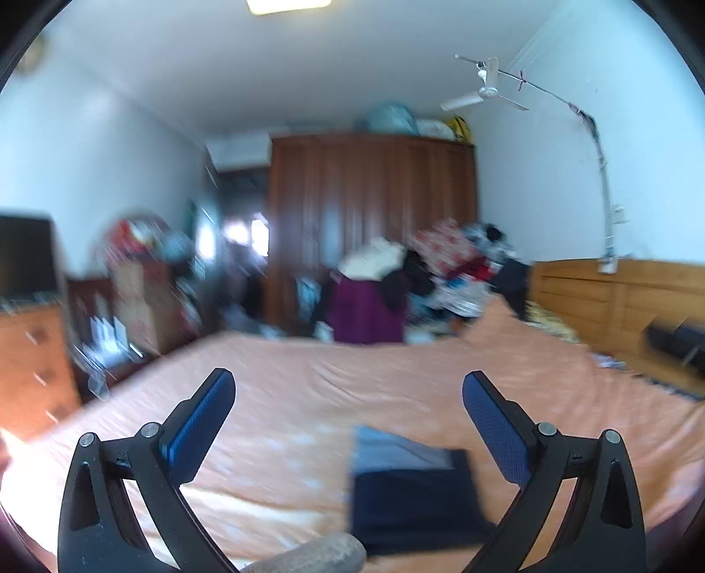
more distant: the spot at pixel (269,199) or the spot at pixel (564,201): the spot at pixel (269,199)
the spot at pixel (269,199) / the spot at pixel (391,277) distance: 1.27 meters
depth at the spot at pixel (391,277): 1.67 meters
depth at the spot at pixel (402,351): 1.32 meters
camera range to the spot at pixel (526,94): 1.17 meters
the spot at pixel (344,202) depth estimate: 2.16 meters
depth to the spot at pixel (221,119): 2.01 meters
distance between the spot at pixel (344,202) and the spot at pixel (526,94): 1.71 meters
